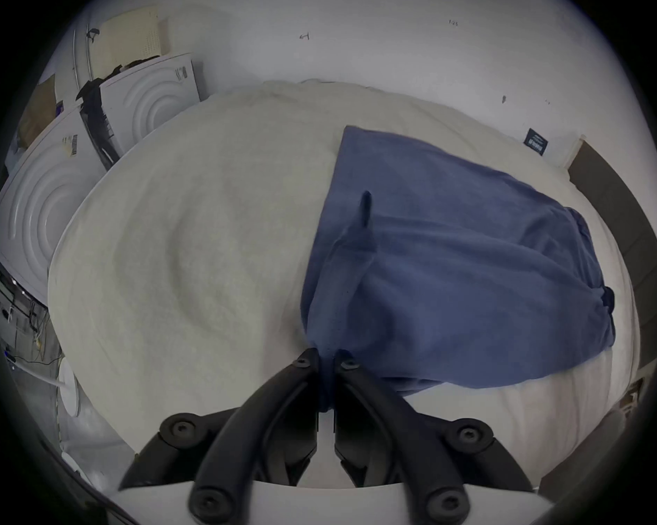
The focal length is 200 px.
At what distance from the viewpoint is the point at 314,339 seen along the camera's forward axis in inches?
5.17

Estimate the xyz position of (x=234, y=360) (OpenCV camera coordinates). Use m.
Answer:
(-0.063, 0.066, 0.114)

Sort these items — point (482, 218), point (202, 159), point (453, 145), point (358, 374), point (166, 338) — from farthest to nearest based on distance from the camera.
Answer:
point (453, 145) → point (202, 159) → point (482, 218) → point (166, 338) → point (358, 374)

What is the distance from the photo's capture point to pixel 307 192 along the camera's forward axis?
195 mm

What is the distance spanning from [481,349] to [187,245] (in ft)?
0.940

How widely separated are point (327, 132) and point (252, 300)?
10.68 inches

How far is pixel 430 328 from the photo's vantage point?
0.141 meters

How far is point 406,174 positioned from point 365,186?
7.4 centimetres

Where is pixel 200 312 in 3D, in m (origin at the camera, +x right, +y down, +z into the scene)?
(-0.098, 0.038, 0.128)

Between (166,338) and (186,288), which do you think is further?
(186,288)

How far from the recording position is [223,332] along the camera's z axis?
4.82 inches

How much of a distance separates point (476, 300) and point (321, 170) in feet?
0.709

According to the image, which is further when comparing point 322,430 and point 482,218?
point 482,218

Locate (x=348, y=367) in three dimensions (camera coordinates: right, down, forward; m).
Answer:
(0.011, 0.056, 0.095)

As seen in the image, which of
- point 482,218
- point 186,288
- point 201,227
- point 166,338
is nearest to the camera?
point 166,338

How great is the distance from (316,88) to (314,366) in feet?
2.526

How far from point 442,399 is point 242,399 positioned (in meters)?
0.137

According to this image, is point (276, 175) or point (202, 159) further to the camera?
point (202, 159)

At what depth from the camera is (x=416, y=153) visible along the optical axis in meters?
0.242

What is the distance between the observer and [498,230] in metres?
0.197

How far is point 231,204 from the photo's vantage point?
0.186 m

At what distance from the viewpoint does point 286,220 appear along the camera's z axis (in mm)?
175

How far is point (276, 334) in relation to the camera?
0.409 ft
